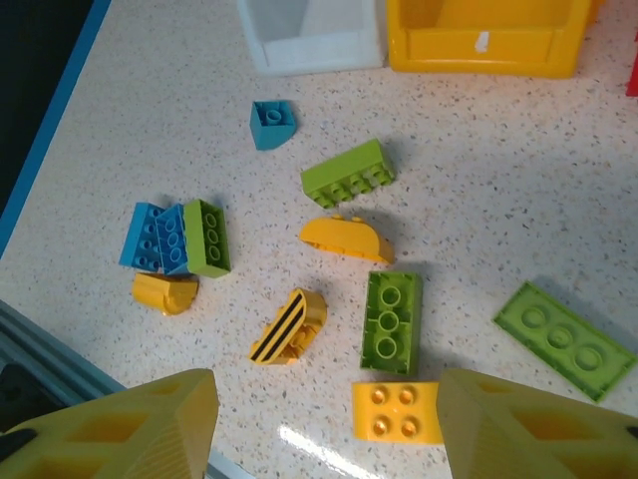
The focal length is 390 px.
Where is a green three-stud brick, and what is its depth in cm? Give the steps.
Position in the image: (390, 321)
Opposite edges: (388, 372), (397, 272)
Size in the image = √((397 - 388)² + (372 - 272)²) = 100 px
True size ≈ 6.3 cm
Distance from the camera = focal length · true size / size in the image = 390 · 6.3 / 100 = 24.6 cm
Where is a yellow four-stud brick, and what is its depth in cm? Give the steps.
Position in the image: (398, 410)
Opposite edges: (397, 383), (398, 443)
Size in the image = √((398 - 397)² + (443 - 383)²) = 60 px
True size ≈ 3.1 cm
Distance from the camera = focal length · true size / size in the image = 390 · 3.1 / 60 = 20.1 cm
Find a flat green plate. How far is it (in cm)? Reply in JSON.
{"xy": [563, 339], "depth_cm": 21.2}
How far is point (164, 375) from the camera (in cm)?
34.9
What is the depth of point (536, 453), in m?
0.056
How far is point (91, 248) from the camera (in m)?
0.449
